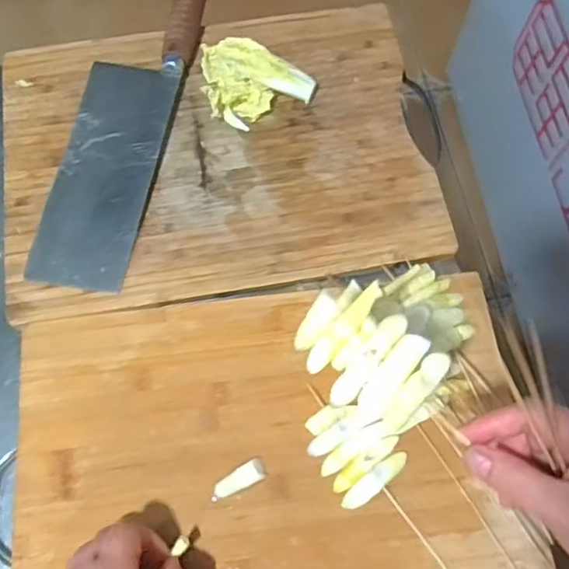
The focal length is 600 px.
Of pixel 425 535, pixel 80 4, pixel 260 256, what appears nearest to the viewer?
pixel 425 535

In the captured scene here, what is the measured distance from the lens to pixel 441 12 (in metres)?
2.512

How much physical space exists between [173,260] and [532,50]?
3.152 feet

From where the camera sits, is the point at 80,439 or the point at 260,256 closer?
the point at 80,439

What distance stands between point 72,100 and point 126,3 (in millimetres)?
1621

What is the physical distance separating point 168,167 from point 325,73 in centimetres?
18.7

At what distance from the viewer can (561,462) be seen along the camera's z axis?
31.4 centimetres

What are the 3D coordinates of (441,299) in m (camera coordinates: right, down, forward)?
(0.132, 0.013, 0.503)

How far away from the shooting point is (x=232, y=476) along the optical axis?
461 millimetres

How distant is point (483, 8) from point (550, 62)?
1.199ft

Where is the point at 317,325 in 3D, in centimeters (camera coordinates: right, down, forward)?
(2.0, 2.4, 35.5)

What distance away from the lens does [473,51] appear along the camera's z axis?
4.686ft

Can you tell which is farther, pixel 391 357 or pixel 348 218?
pixel 348 218

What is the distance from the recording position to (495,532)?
0.446 meters

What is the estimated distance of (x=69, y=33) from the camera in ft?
6.560

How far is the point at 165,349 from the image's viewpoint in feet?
1.649

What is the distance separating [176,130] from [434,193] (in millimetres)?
256

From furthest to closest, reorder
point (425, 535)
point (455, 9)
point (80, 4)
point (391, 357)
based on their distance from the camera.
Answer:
point (455, 9) > point (80, 4) > point (425, 535) > point (391, 357)

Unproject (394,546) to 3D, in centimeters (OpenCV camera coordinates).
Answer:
(8.1, 19.4, 44.2)

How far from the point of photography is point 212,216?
55.3 centimetres

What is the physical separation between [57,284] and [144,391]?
12.8 cm

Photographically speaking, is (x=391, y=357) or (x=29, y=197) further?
(x=29, y=197)

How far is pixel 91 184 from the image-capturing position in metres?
0.548
